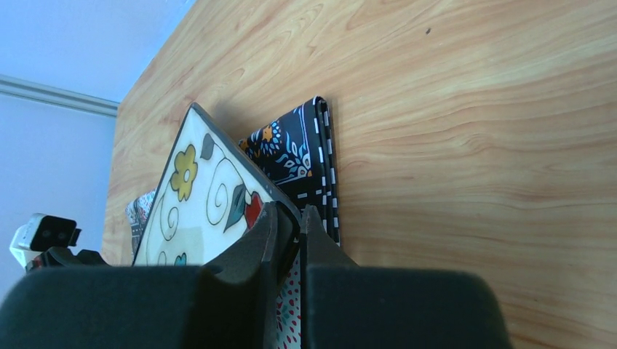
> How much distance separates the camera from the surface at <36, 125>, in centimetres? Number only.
65
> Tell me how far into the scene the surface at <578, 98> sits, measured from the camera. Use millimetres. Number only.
92
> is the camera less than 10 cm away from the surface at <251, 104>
nope
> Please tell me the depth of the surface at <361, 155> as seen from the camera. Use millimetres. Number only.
153
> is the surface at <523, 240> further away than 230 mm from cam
nope
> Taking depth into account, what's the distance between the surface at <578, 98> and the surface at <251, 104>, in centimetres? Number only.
20
